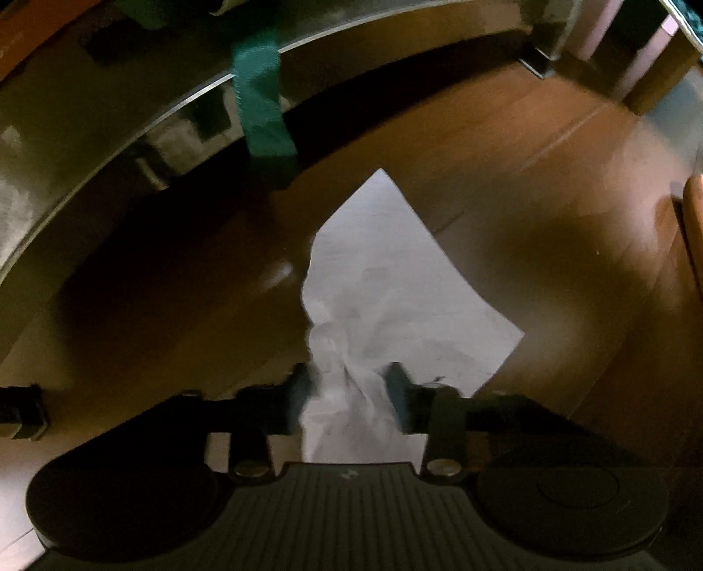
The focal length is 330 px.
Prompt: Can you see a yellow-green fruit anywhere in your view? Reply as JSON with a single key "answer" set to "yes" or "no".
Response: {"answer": "no"}

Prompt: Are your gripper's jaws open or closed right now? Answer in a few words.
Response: Open, with a gap between them

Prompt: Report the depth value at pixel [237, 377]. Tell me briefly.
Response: About 16.8 cm.

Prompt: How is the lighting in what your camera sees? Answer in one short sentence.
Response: The lighting is dim, with dark shadows over parts of the floor.

